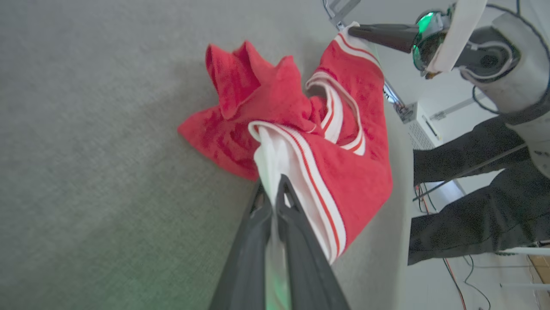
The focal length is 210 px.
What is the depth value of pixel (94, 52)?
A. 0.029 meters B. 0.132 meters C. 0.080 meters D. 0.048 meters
B
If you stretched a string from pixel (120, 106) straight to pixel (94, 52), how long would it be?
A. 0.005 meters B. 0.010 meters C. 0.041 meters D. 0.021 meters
C
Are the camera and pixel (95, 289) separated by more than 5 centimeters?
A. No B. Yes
B
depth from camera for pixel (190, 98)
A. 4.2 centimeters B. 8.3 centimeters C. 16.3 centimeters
C
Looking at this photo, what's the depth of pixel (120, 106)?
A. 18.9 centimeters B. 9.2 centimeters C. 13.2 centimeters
C
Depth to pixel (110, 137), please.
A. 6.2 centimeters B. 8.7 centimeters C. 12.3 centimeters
C
